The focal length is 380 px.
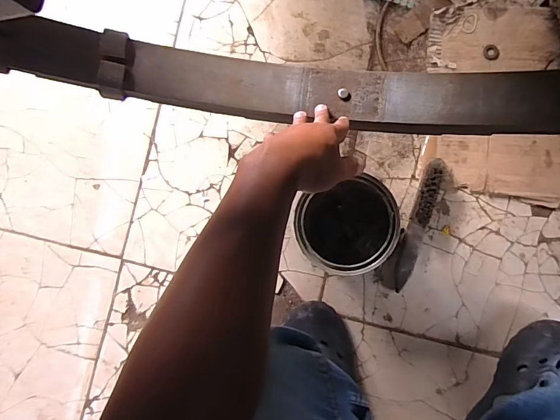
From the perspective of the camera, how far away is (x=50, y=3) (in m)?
0.830

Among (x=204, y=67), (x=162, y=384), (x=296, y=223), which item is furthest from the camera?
(x=296, y=223)

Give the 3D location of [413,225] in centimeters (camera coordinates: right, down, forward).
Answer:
(23.1, 2.7, 63.2)

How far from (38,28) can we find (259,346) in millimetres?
397

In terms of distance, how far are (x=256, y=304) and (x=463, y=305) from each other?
48.1 centimetres

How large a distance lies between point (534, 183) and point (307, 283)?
1.431 feet

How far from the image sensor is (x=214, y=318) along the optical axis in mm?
261

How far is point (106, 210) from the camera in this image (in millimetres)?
798

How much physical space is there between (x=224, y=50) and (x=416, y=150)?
0.433 m

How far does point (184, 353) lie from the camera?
248 mm

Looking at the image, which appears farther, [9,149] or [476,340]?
[9,149]

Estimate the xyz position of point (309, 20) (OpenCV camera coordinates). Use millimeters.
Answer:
(60, -371, 737)

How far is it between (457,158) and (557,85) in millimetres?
274

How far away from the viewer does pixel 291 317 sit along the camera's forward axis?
639 millimetres

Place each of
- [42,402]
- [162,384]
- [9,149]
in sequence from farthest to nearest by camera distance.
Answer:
1. [9,149]
2. [42,402]
3. [162,384]

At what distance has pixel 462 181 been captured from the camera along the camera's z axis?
64.2cm

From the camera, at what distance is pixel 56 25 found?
0.420 m

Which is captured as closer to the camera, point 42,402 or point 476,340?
point 476,340

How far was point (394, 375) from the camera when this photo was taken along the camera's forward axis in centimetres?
62.7

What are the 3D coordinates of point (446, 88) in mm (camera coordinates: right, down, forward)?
(193, -141, 421)

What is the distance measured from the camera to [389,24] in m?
0.694

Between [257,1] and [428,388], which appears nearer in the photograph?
[428,388]

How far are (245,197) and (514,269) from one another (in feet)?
1.790
